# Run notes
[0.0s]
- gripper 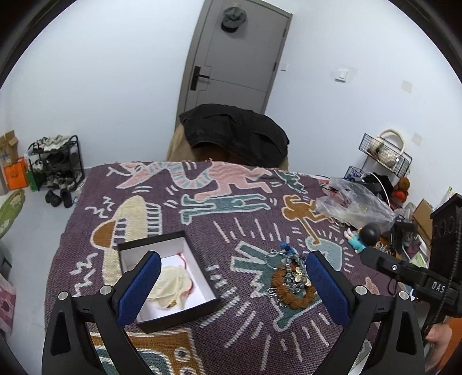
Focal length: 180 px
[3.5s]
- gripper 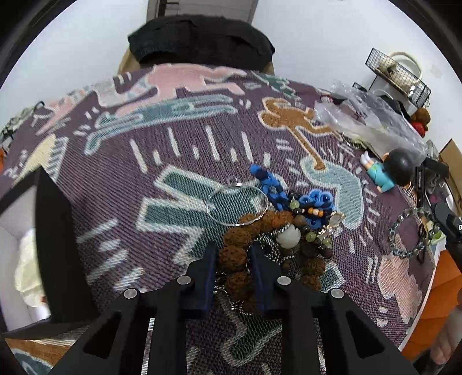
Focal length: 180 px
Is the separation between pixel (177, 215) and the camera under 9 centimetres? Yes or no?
no
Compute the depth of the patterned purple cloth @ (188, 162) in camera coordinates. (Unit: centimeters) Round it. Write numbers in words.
eighteen centimetres
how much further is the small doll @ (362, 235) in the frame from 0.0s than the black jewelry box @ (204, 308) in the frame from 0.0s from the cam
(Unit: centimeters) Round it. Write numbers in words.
eighteen centimetres
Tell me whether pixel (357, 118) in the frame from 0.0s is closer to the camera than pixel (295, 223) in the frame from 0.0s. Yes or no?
no
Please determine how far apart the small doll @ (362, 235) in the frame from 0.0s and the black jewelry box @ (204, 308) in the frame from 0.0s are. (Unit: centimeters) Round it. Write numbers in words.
forty-one centimetres
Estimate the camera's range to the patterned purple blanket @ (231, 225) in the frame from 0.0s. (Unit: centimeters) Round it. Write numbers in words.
thirty-seven centimetres
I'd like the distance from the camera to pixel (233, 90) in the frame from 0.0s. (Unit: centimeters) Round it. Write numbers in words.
one hundred forty-six centimetres
